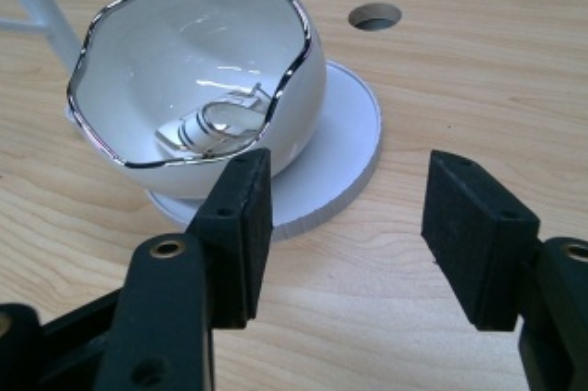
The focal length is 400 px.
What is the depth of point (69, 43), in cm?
28.1
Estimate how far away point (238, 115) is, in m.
0.195
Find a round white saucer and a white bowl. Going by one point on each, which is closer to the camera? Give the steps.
Round white saucer: at (323, 178), depth ≈ 24.1 cm
White bowl: at (197, 80), depth ≈ 26.6 cm
Depths: 24.1 < 26.6
Closer: round white saucer
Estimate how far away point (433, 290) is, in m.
0.204
